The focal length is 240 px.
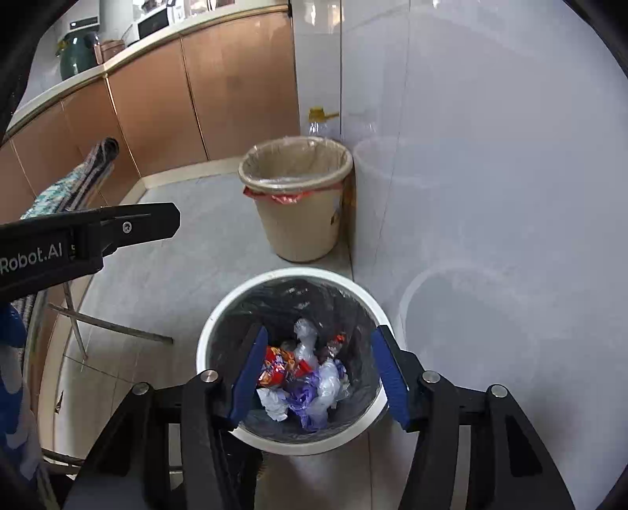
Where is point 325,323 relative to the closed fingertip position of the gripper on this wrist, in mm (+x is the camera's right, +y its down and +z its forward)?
(8, 53, 251)

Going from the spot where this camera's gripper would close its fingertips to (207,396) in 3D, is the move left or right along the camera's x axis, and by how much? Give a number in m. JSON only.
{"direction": "left", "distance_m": 0.036}

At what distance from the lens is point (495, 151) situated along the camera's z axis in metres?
0.086

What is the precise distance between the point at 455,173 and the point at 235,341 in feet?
1.111

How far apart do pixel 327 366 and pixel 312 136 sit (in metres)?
0.592

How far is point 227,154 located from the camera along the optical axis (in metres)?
0.977

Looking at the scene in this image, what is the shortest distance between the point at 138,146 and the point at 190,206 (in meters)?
0.495

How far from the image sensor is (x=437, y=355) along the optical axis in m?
0.171

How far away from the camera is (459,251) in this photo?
137mm

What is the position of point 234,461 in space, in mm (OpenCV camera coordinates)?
(-128, 288, 256)

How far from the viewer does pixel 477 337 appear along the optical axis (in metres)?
0.117

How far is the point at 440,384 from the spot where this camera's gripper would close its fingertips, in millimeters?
73

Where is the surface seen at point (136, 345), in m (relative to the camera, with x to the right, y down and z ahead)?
(-0.540, 0.230, 0.535)

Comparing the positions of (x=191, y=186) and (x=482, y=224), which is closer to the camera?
(x=482, y=224)

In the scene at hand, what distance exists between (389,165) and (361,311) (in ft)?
0.626

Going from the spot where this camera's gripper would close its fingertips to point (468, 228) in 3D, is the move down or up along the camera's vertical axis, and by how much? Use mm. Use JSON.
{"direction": "up", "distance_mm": 60}

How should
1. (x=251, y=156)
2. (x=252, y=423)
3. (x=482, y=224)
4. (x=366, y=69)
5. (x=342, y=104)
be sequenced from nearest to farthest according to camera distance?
(x=482, y=224)
(x=252, y=423)
(x=366, y=69)
(x=251, y=156)
(x=342, y=104)

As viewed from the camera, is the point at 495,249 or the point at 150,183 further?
the point at 150,183

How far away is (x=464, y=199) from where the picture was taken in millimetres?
124

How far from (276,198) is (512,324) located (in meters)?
0.456

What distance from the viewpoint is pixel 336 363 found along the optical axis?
1.248 ft

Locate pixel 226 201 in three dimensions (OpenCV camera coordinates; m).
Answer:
(-0.384, -0.270, 0.913)

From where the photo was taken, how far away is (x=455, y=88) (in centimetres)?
10.2

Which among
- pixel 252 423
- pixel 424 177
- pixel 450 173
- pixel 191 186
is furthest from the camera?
pixel 191 186

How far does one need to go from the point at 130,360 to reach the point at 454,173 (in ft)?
2.655

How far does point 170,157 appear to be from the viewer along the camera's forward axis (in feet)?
3.080

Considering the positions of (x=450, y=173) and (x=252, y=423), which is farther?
(x=252, y=423)
